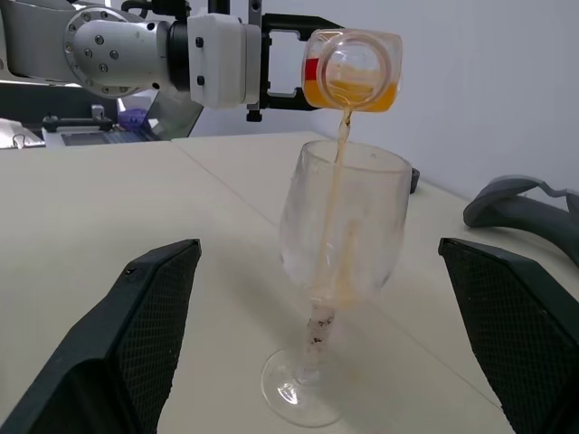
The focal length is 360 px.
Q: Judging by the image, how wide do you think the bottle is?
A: Around 5.6 cm, I'd say.
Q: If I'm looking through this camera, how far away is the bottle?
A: Around 20.0 cm.
